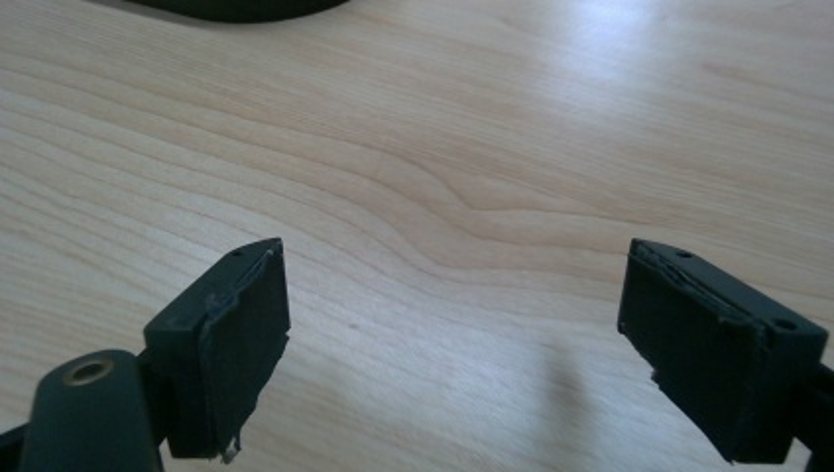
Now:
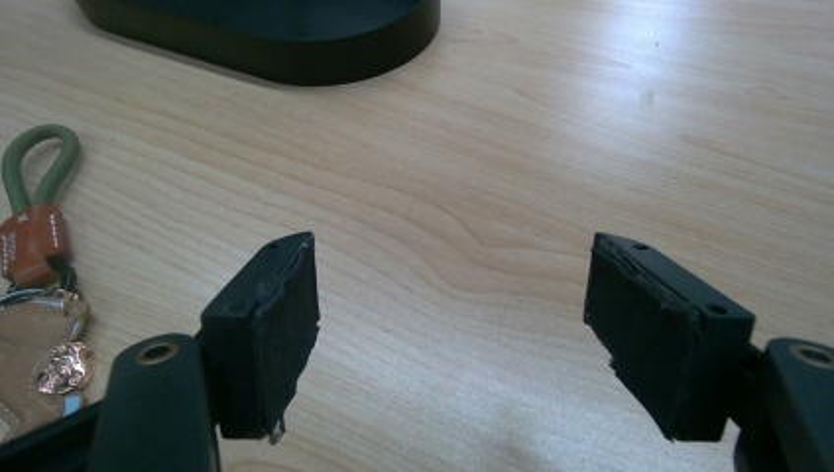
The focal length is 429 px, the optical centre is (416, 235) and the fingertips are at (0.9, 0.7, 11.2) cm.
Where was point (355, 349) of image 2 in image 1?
[309, 352]
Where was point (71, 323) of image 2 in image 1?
out of view
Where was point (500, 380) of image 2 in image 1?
[504, 383]
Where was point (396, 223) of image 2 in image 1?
[360, 185]
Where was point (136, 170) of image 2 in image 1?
[21, 134]
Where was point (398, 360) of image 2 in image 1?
[368, 365]
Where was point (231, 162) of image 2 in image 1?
[147, 119]
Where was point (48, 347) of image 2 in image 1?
out of view
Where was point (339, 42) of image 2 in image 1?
out of view
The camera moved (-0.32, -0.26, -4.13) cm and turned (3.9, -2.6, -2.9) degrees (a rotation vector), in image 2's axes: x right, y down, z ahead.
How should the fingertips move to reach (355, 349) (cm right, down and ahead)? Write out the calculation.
Same point in image 1: (309, 352)
Lens distortion: small
With the camera's turn undone = (309, 352) rotated by (-3.9, 2.6, 2.9) degrees = (321, 377)
Disparity in x = 321 - 355 = -34 px
Pixels from centre = 321 - 416 = -95 px
Depth = (focal length · move right - pixels from centre · move ahead) / disparity = (429 · (-0.32) - (-95) · (-4.13)) / (-34) = (-137.28 - 392.35) / (-34) = -529.63 / (-34) = 15.6 cm
Right of the camera = (x - centre x) · depth / focal length = (355 - 416) · 15.6 / 429 = -2.2 cm
Down from the camera = (y - centre y) · depth / focal length = (349 - 235) · 15.6 / 429 = 4.1 cm
From the fingertips = (right, down, depth) - fingertips = (-2.2, 4.1, 15.6) - (0.9, 0.7, 11.2) = (-3.1, 3.4, 4.4) cm
Between the fingers? no
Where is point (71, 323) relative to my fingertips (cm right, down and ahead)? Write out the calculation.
Same point in image 1: out of view, so can't triangulate
Estimated depth ≈ 16.5 cm
Right of the camera = (x - centre x) · depth / focal length = (71 - 416) · 16.5 / 429 = -13.3 cm
Down from the camera = (y - centre y) · depth / focal length = (323 - 235) · 16.5 / 429 = 3.4 cm
From the fingertips = (right, down, depth) - fingertips = (-13.3, 3.4, 16.5) - (0.9, 0.7, 11.2) = (-14.2, 2.7, 5.3) cm
Between the fingers? no
